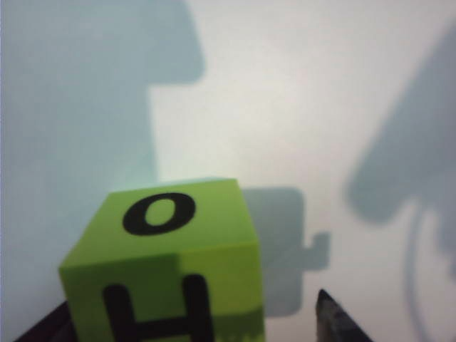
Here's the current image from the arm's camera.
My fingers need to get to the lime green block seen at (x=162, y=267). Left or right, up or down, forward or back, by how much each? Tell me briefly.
The fingertips need to go 0.3 inches left, 0.7 inches up and 0.2 inches back.

